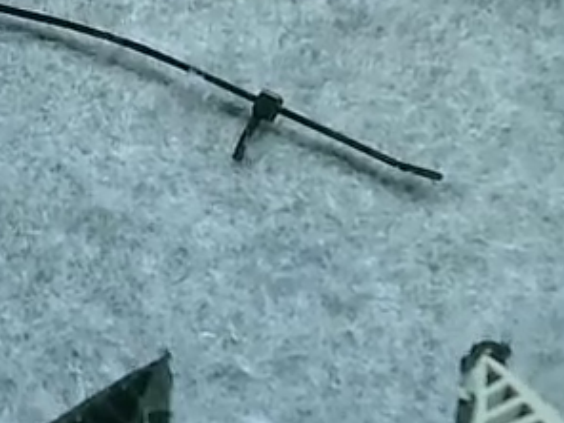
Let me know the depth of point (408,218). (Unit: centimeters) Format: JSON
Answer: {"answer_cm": 15.9}
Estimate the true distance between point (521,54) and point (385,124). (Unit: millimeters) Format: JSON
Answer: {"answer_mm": 28}
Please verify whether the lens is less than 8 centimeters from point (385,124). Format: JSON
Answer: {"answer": false}
